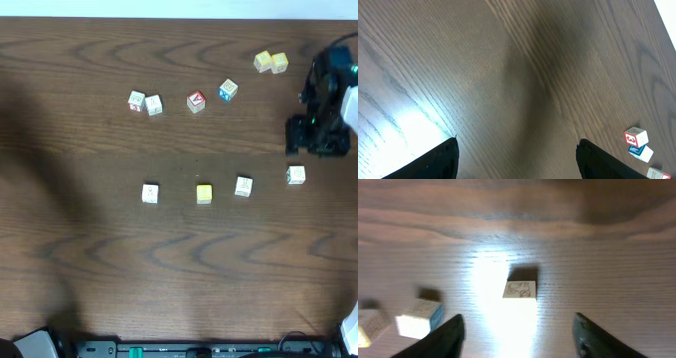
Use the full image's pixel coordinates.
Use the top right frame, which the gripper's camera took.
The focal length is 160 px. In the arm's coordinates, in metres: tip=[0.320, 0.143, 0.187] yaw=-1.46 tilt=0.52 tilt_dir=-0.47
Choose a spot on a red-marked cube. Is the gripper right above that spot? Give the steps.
Red-marked cube: at (636, 136)
Spot straight below the gripper: (484, 105)
Error right in the picture ≈ 0.322 m
Error up in the picture ≈ -0.074 m
Picture right, in the arm's axes = (cos(yaw), sin(yaw)) = (cos(-1.46), sin(-1.46)) = (0.111, -0.994)
Picture up, in the arm's axes = (-sin(yaw), cos(yaw)) = (0.994, 0.111)
Move = error right × picture right + error up × picture up = 0.322 × (0.111, -0.994) + (-0.074) × (0.994, 0.111) = (-0.038, -0.328) m
Goal = tip + move = (0.320, 0.143) + (-0.038, -0.328) = (0.282, -0.185) m
Length of the move = √((-0.038)² + (-0.328)²) = 0.330 m
Lined up (within 0.02 m)? 0.330 ≥ 0.02, so no
